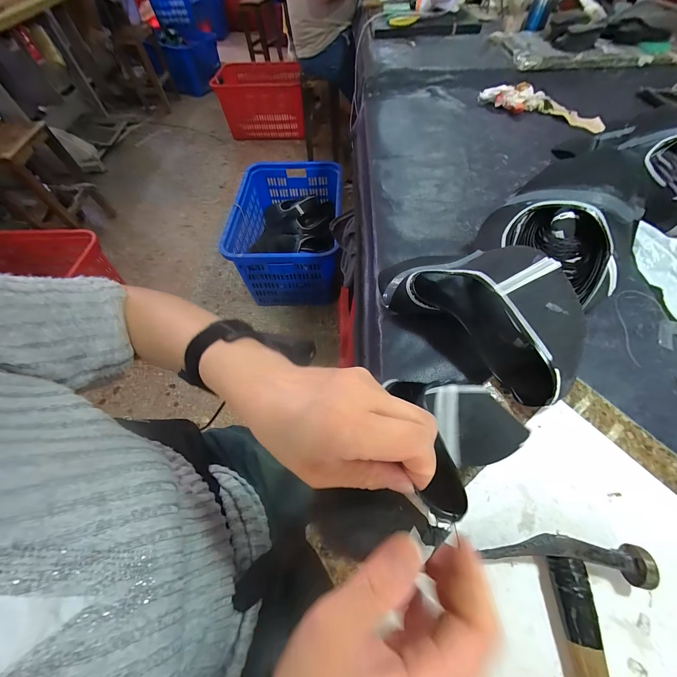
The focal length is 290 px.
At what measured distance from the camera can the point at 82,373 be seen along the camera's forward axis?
8.88 inches

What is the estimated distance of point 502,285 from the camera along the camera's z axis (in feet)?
1.08

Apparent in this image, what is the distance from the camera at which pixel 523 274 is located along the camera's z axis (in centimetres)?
32.3

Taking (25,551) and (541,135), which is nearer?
(25,551)

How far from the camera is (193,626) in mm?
223

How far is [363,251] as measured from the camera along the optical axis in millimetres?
599

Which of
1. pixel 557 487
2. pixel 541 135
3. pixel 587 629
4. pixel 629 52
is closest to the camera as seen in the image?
pixel 587 629

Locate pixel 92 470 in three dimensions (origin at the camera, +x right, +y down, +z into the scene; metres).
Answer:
(-0.139, 0.075, 0.161)

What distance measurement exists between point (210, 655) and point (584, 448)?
1.259ft

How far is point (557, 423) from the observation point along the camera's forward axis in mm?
300

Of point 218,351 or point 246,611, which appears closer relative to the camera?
point 218,351

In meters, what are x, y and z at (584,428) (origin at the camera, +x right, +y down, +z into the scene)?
(0.257, 0.094, 0.298)

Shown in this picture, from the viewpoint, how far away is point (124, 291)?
0.27m

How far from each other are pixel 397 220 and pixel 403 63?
694 mm

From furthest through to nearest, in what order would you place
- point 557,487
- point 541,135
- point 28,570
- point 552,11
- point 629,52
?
point 552,11 > point 629,52 > point 541,135 > point 557,487 > point 28,570

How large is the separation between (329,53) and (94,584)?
191.0 centimetres

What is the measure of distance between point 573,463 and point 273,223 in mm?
1394

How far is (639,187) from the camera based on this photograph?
0.36m

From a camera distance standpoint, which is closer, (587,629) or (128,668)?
(128,668)

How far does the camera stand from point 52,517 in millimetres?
144

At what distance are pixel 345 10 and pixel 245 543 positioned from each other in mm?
1961

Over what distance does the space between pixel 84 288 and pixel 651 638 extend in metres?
0.52

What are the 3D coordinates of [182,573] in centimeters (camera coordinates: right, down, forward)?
(-10.3, 15.4, 18.7)
